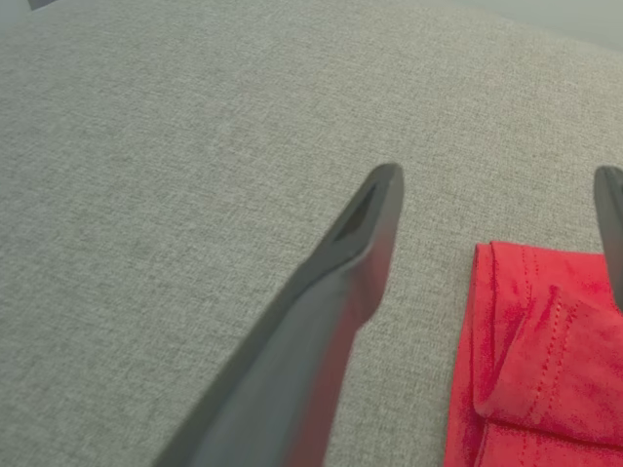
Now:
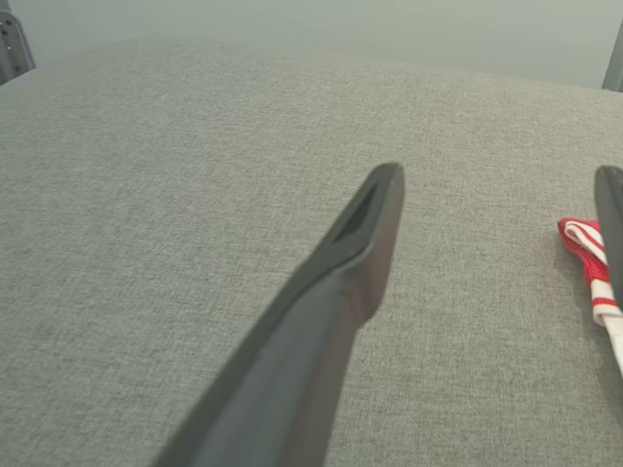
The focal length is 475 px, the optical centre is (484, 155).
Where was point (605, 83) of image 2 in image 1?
out of view
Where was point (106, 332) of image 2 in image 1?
[206, 260]
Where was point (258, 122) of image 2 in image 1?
[362, 59]
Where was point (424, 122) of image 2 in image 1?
[531, 86]
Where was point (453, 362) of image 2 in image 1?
hidden
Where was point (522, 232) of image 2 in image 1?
out of view
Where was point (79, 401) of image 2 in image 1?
[175, 330]
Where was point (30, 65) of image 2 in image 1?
out of view
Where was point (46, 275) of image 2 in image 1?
[146, 187]
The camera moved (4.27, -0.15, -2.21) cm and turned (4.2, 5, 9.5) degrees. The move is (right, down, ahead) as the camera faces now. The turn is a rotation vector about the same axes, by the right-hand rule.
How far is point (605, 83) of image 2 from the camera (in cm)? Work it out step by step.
Same point in image 1: out of view, so can't triangulate
Depth by eye ≈ 81.1 cm
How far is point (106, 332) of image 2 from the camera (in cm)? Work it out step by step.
Same point in image 1: (206, 260)
Lens distortion: too large to triangulate
Depth by eye ≈ 19.1 cm
